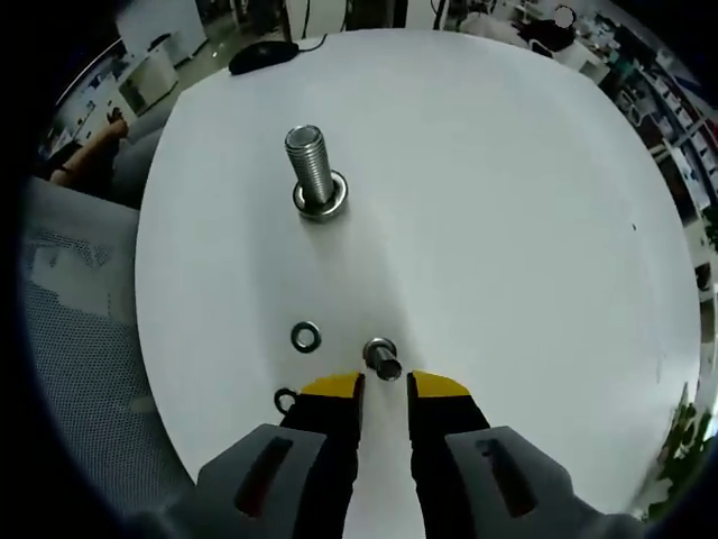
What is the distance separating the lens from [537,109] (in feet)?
0.69

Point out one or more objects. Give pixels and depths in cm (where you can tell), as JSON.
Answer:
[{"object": "loose washer", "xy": [305, 336], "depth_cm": 13.4}, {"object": "small stud", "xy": [381, 359]}, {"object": "worktop", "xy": [505, 225], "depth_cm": 15.9}]

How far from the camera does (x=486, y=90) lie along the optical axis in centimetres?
20.9

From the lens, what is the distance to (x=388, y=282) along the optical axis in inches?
5.70

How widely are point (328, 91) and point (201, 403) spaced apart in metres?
0.30

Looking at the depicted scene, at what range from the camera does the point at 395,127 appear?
0.18 metres

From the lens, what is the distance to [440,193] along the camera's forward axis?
163 mm

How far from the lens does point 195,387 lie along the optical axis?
0.12 m

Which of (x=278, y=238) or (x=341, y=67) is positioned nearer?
(x=278, y=238)

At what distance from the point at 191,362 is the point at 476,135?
305mm

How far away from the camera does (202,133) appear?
17.9 cm

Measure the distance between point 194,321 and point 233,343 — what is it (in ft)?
0.13

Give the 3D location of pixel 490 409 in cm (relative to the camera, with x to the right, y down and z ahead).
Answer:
(7.6, 9.4, 12.5)

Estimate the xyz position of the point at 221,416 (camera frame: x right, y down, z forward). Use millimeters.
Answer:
(-109, 103, 115)

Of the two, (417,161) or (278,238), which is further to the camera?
(417,161)

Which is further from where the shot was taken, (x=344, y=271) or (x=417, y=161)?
(x=417, y=161)

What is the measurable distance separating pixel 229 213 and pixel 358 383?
0.498 ft

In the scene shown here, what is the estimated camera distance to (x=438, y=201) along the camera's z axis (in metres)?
0.16
